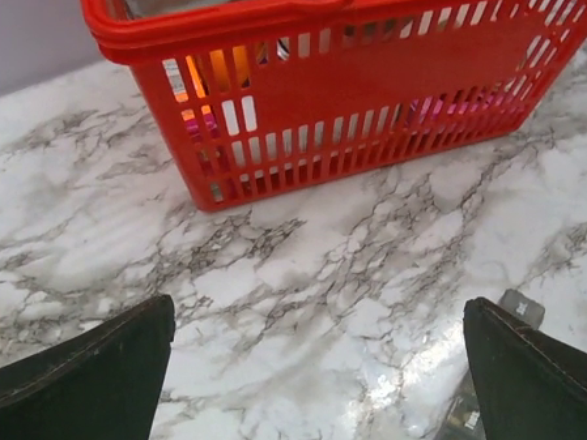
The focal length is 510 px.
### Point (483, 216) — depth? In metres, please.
0.525 metres

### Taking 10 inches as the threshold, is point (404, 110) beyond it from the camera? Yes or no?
yes

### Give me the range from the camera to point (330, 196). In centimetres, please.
53.9 centimetres

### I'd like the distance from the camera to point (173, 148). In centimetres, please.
41.8 centimetres

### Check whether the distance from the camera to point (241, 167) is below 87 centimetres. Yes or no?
yes

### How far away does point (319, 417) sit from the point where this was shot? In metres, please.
0.413 metres

